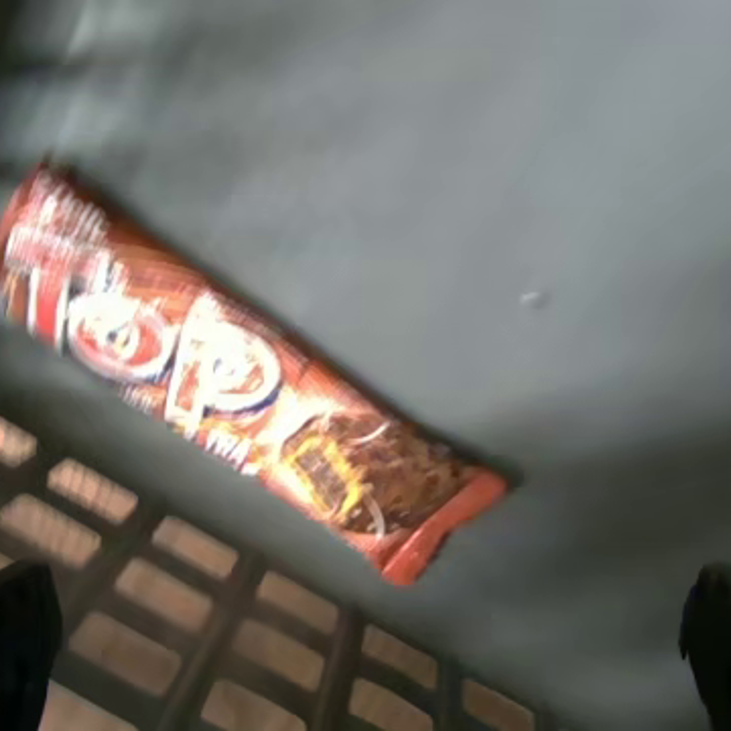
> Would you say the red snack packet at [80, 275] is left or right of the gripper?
left
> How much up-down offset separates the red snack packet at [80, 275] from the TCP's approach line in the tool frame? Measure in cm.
1.0 cm up
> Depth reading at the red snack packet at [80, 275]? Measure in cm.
19.9 cm
